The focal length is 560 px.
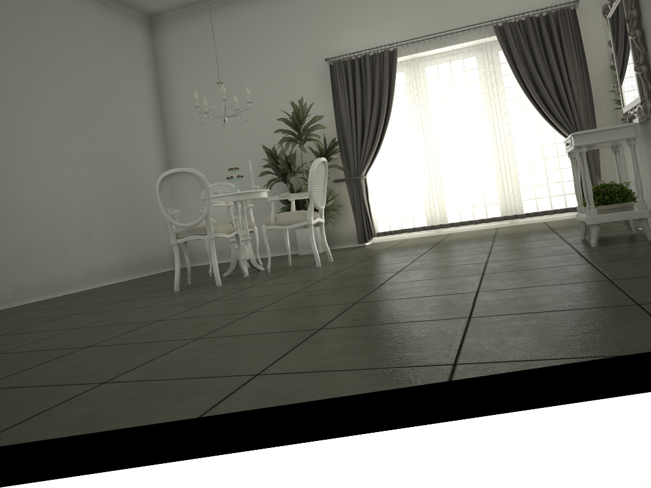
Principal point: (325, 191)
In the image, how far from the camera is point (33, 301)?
6.05m

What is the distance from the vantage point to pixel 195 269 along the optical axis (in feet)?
25.4

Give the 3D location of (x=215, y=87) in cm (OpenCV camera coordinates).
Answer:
(-168, -159, 861)

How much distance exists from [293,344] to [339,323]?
340mm

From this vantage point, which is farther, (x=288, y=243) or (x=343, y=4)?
(x=343, y=4)

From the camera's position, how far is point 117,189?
7.64 metres

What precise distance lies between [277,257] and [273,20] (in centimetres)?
348

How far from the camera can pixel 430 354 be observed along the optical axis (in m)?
1.71

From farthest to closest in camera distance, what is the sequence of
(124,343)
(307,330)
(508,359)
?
(124,343)
(307,330)
(508,359)

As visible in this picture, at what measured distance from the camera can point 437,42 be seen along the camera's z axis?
7572mm

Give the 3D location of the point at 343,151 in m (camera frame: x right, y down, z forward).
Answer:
(0.25, -0.55, 7.79)

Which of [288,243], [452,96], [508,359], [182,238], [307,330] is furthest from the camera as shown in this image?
[452,96]

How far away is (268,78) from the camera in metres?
8.34

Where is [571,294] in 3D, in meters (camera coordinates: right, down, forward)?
(1.02, 0.43, 2.33)

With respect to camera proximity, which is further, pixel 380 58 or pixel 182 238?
pixel 380 58

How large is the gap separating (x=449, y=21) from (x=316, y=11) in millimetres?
1917

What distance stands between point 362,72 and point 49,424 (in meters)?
6.63

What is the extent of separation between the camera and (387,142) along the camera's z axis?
774 centimetres

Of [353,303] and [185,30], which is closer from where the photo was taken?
[353,303]

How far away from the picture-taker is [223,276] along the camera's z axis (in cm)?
586

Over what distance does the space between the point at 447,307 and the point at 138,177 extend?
6.58 meters

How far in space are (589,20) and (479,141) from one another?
197 cm

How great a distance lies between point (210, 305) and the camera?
12.0ft
